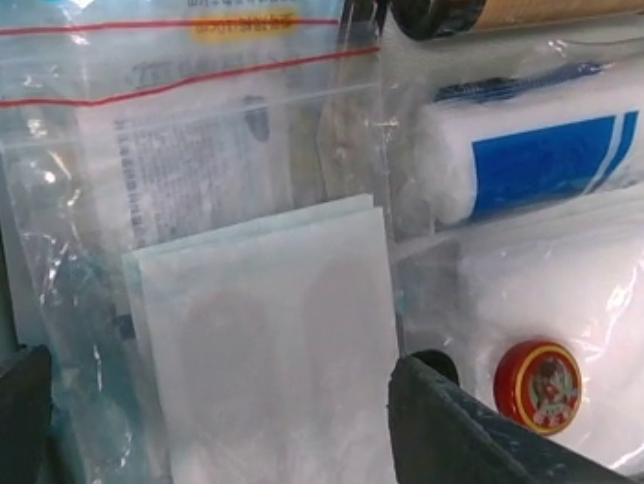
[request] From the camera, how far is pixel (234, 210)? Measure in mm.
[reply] About 172 mm.
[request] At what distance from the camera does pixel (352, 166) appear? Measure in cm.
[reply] Maybe 18.9 cm.
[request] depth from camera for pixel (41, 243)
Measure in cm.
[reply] The camera is 15.8 cm from pixel (41, 243).
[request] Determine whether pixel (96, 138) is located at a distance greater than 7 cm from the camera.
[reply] Yes.
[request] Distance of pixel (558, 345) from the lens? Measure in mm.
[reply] Its depth is about 203 mm.
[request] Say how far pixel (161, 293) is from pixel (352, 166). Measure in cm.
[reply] That's roughly 6.2 cm.
